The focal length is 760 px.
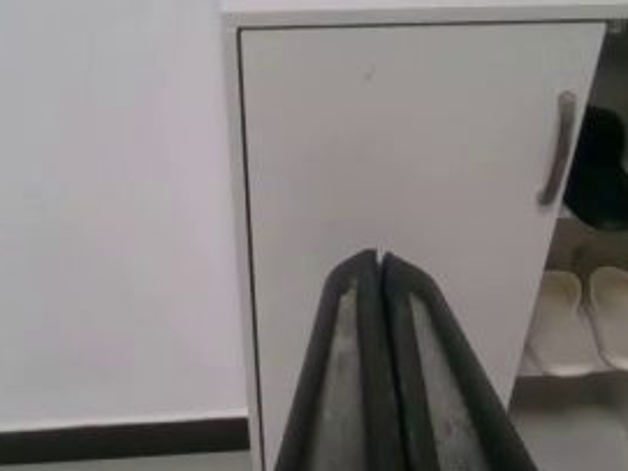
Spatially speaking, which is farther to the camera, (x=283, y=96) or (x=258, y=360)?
(x=258, y=360)

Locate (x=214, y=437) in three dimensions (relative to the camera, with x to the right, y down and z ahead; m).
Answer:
(-0.150, 0.303, 1.123)

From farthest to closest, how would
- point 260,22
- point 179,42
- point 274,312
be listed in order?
1. point 179,42
2. point 274,312
3. point 260,22

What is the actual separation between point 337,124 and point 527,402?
64.2 cm

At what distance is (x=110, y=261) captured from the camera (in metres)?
0.930

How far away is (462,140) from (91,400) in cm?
73.4

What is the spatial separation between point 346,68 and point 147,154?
1.325 feet

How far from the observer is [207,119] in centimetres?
83.5

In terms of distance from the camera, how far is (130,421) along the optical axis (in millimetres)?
1100

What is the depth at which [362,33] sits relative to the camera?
0.494 metres

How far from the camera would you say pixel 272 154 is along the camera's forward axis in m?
0.532

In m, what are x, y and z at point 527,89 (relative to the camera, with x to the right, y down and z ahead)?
(0.147, -0.100, 0.536)

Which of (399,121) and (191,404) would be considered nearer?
(399,121)

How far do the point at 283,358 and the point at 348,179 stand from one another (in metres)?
0.180

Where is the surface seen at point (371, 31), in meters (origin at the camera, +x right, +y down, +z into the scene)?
(0.036, -0.127, 0.494)

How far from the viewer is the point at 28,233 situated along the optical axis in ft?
2.945

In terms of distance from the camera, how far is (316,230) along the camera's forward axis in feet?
1.893

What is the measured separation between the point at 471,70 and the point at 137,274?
557mm

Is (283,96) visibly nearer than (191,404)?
Yes

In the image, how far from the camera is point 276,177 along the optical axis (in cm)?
54.3

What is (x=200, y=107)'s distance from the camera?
0.828 metres

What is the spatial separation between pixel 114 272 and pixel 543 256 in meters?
0.537

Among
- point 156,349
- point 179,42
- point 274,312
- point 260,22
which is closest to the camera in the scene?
point 260,22
